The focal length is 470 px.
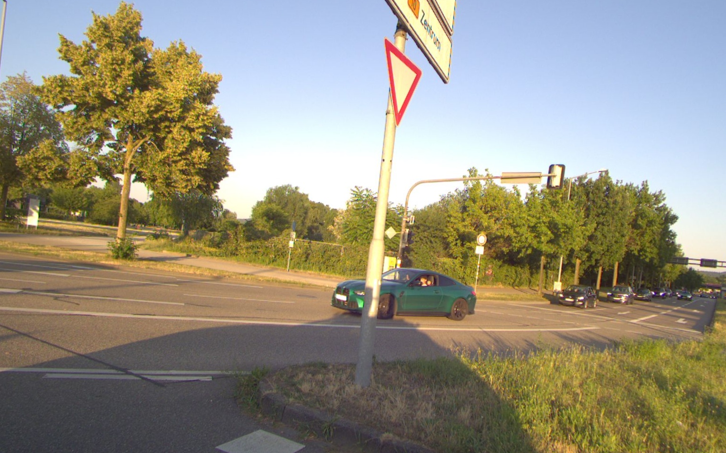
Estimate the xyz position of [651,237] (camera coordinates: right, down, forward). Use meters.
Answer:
(33.63, 1.18, 52.36)

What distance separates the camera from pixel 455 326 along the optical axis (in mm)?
12408

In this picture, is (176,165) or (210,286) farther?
(176,165)

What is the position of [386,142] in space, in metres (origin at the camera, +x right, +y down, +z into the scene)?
(0.25, -0.83, 4.86)

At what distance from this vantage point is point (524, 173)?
757 inches

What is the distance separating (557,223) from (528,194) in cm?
279

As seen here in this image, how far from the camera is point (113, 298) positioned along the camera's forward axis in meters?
10.5

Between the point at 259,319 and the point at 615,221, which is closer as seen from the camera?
the point at 259,319

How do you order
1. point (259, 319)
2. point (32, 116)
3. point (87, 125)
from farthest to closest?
point (32, 116) → point (87, 125) → point (259, 319)

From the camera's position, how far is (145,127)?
755 inches

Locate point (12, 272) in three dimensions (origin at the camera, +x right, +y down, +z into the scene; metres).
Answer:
(-9.33, 1.23, 12.99)

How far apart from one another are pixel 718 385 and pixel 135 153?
21.6 m

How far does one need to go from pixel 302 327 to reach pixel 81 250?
62.1ft

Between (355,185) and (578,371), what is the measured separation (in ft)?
90.2

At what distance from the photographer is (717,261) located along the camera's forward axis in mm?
70030

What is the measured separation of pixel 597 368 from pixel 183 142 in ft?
57.0

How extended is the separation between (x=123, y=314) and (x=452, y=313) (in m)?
8.69

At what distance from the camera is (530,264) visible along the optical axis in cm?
4567

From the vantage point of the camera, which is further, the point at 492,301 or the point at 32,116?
the point at 32,116

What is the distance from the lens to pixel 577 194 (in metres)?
38.2

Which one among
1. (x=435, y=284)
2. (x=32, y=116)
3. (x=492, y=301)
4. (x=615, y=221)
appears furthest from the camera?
(x=615, y=221)

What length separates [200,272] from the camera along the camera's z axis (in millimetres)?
19866

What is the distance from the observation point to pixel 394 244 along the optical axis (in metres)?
31.5
